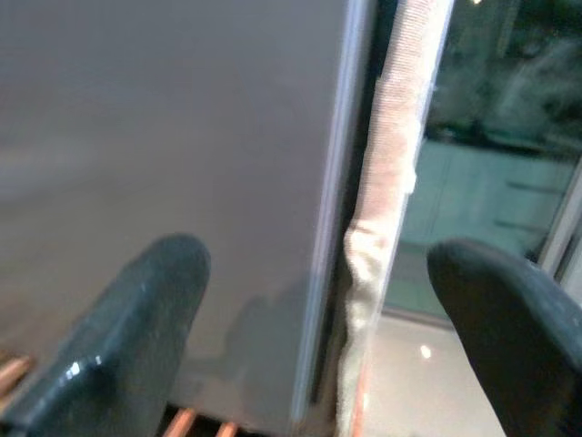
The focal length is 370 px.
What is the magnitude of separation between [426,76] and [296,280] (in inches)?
6.44

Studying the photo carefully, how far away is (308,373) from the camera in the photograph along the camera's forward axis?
305mm

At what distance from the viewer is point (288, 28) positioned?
0.716 ft

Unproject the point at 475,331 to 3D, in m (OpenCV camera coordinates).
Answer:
(0.040, 0.025, 0.082)

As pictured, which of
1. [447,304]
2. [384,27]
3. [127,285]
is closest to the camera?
[127,285]

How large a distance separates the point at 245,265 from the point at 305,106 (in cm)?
12.6

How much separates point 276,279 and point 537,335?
8.92 inches

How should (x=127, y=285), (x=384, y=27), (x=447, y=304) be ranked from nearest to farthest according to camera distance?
(x=127, y=285)
(x=447, y=304)
(x=384, y=27)

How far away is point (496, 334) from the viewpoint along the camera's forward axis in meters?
0.07

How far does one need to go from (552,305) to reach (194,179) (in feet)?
0.78

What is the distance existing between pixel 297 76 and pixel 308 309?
0.17 metres

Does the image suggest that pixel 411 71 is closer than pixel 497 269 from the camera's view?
No

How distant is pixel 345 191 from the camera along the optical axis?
0.809 feet

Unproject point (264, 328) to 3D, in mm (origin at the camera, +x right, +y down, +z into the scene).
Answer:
(-24, 89, 301)

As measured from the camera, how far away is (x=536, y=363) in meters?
0.06

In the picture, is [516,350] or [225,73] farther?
[225,73]

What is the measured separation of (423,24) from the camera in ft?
0.69

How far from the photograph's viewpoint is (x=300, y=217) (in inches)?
10.19

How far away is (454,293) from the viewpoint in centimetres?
9.0

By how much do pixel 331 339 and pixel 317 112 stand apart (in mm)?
172

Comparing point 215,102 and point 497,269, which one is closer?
point 497,269

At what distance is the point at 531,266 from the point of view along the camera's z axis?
0.245 feet

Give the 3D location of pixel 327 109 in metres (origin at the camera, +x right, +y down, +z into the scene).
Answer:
(0.021, -0.068, 0.229)
